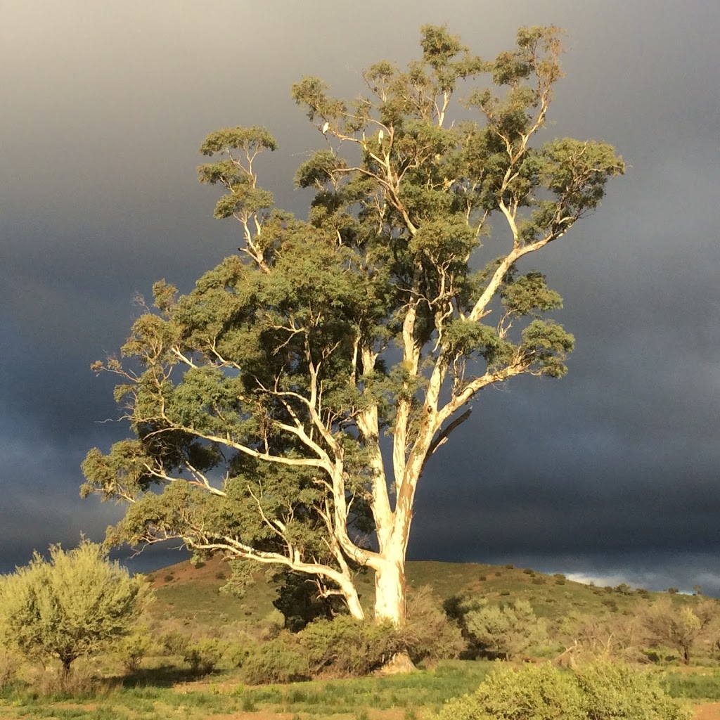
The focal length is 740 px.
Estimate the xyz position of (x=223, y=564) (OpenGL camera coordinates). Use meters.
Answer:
(-14.42, -21.54, -78.19)

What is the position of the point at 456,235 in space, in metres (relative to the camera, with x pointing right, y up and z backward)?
(3.26, 4.21, -25.02)

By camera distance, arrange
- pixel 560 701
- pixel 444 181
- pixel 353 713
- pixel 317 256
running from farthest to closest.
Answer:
pixel 444 181
pixel 317 256
pixel 353 713
pixel 560 701

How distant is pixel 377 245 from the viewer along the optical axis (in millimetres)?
29375

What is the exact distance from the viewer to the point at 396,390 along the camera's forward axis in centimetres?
2638

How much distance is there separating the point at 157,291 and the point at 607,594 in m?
55.0

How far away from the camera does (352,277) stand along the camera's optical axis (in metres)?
26.8

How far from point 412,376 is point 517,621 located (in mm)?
18437

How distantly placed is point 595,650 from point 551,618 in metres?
37.1

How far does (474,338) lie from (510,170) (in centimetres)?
751

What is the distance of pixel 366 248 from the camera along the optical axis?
30234 mm

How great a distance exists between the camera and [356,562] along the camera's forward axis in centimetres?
2641

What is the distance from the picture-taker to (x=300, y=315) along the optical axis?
24047mm

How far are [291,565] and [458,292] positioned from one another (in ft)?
38.0

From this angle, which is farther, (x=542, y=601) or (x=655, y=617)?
(x=542, y=601)

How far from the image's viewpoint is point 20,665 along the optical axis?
69.3 ft

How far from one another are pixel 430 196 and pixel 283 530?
13.0 meters

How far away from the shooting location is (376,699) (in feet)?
58.5

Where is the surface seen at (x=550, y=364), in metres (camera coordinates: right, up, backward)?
(6.68, -0.16, -25.95)

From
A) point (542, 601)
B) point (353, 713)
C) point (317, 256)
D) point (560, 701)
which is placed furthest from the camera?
point (542, 601)

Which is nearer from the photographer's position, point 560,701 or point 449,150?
point 560,701

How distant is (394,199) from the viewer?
27.8 m

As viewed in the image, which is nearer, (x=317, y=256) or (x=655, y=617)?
(x=317, y=256)
